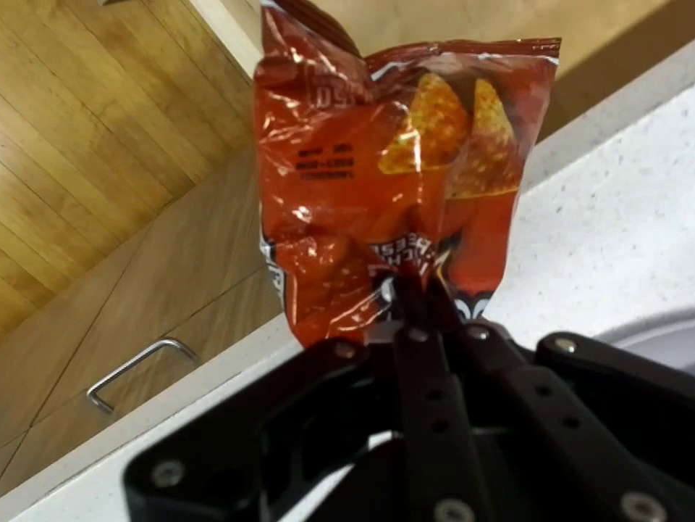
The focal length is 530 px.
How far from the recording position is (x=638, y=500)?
0.074 m

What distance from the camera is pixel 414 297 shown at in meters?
0.152

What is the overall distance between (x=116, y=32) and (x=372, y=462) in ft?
3.588

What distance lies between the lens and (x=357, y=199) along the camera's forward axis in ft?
0.497

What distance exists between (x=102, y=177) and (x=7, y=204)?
228 millimetres

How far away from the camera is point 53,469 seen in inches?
13.52

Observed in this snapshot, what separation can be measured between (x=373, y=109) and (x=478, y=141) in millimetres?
32

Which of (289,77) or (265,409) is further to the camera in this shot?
(289,77)

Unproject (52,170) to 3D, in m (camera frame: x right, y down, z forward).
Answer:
(-0.628, -0.193, 1.099)

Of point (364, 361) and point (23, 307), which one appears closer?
point (364, 361)

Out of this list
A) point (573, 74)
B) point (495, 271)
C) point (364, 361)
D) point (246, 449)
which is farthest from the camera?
point (573, 74)

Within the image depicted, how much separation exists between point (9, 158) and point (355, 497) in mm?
1250

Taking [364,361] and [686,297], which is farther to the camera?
[686,297]

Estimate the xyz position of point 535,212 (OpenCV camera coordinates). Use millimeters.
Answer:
(90, -23, 260)

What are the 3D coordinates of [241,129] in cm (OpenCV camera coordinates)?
(-21.8, -27.0, 107.8)

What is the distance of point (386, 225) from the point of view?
0.153 meters

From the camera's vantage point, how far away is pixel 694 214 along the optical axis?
265 mm

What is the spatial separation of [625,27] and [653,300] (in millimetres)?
197

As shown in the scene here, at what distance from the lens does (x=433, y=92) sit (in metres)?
0.147

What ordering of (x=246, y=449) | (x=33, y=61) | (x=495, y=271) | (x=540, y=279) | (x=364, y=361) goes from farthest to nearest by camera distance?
(x=33, y=61), (x=540, y=279), (x=495, y=271), (x=364, y=361), (x=246, y=449)

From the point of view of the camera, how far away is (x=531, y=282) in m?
0.280

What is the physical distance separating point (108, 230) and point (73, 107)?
0.274 m

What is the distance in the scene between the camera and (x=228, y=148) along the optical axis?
109.9 centimetres
